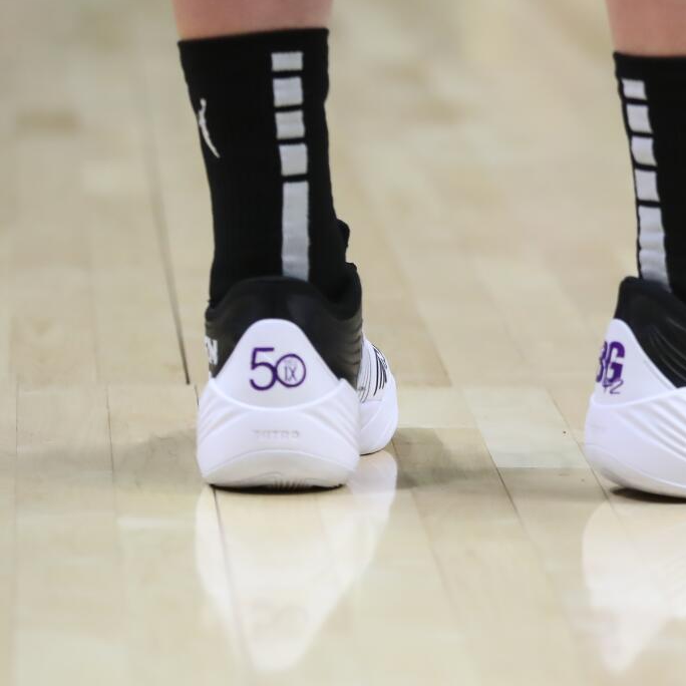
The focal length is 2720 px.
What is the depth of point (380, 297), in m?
2.344
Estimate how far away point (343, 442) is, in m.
1.803
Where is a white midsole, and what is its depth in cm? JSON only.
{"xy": [285, 415], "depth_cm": 177.3}
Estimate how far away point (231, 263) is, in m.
1.815
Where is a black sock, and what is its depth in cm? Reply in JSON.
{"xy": [266, 158], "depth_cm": 179.5}
